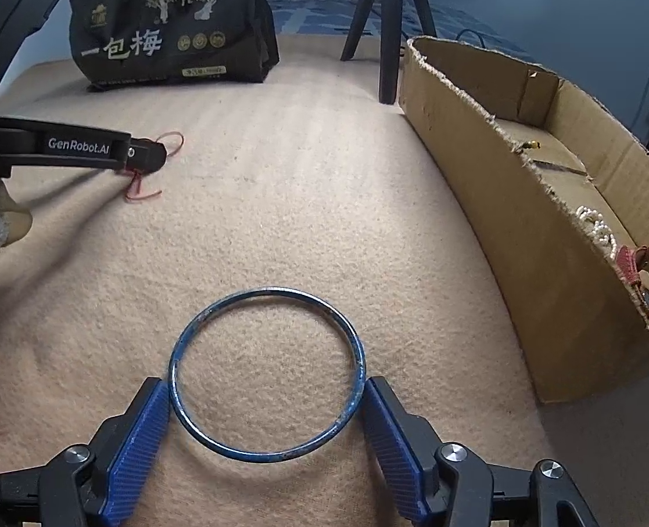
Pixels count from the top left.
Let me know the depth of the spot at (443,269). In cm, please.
~16.0 centimetres

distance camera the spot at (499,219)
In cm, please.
~14.4 centimetres

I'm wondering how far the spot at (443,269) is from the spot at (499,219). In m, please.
~0.036 metres

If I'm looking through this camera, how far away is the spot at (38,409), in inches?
~3.9 inches

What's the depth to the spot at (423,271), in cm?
~15.9 centimetres

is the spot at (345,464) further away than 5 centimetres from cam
yep

